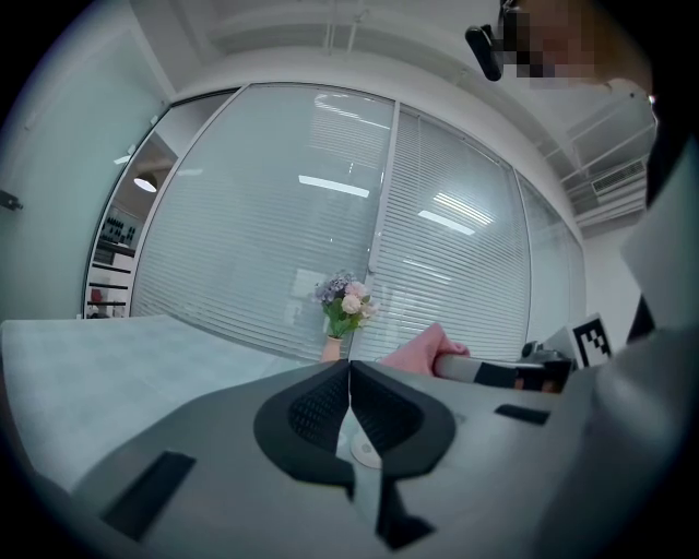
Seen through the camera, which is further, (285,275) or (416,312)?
(416,312)

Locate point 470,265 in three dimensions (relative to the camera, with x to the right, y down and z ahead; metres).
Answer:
(0.603, -0.068, 0.714)

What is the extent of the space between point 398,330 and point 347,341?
207 millimetres

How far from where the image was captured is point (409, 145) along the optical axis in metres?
0.753

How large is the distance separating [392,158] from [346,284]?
0.686m

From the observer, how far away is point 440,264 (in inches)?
26.96

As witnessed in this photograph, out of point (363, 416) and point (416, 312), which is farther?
point (416, 312)

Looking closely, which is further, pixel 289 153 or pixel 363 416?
pixel 289 153

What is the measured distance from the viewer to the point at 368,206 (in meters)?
0.654

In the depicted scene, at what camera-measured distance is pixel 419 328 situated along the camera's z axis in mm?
641

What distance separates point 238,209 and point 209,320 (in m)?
0.470

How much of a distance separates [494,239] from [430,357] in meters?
1.029

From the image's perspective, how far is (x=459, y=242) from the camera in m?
0.717

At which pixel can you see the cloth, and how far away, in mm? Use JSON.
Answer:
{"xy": [423, 352], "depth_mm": 151}

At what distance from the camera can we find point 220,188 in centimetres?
57.8

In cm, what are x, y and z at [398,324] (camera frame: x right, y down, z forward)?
(19.4, 18.1, 62.7)

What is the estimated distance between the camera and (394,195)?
0.689m

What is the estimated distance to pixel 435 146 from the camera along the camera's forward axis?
79.0cm
